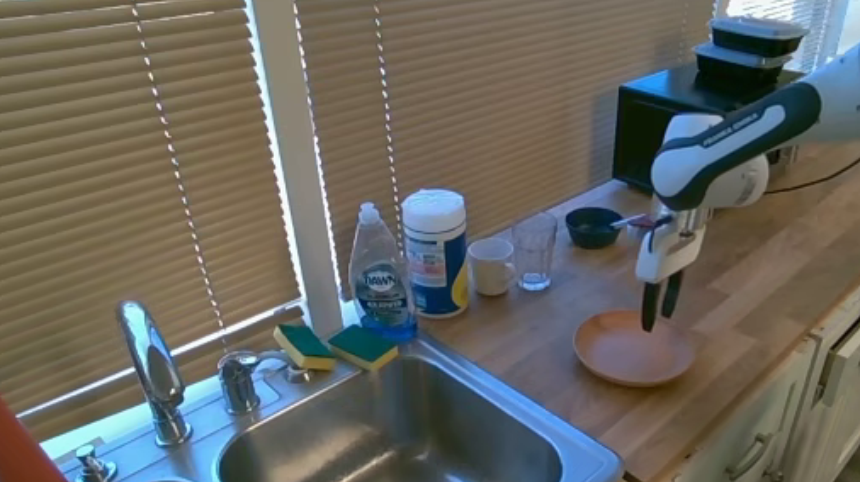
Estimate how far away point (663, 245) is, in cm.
102.6
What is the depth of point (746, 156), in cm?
84.3
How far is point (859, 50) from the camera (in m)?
0.761
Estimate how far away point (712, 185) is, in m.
0.912
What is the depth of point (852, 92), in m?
0.759
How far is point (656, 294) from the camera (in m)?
1.080
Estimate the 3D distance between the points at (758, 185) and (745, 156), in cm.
13.6
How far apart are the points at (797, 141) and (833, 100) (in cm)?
6.0
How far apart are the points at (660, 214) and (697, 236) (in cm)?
12.8
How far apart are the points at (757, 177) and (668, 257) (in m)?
0.180
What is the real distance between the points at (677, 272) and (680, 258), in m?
0.052
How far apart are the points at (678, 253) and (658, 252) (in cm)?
8.9
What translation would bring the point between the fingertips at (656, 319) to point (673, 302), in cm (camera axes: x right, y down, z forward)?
3.4, -2.8, 1.9
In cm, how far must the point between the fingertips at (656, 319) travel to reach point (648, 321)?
5.0
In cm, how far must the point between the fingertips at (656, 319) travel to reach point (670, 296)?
5.3
